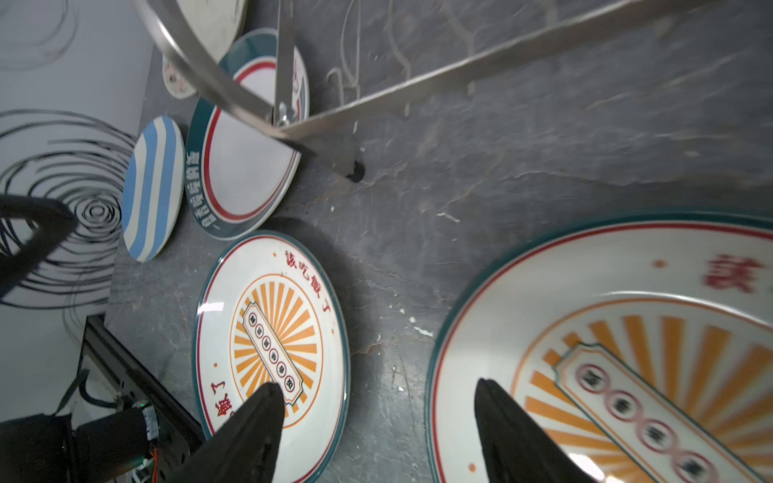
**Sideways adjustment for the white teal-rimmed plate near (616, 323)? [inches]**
4.6 inches to the right

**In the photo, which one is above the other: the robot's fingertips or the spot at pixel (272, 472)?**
the robot's fingertips

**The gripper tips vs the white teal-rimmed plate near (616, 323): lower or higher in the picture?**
lower

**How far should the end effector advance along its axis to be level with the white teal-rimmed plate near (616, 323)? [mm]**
38 millimetres

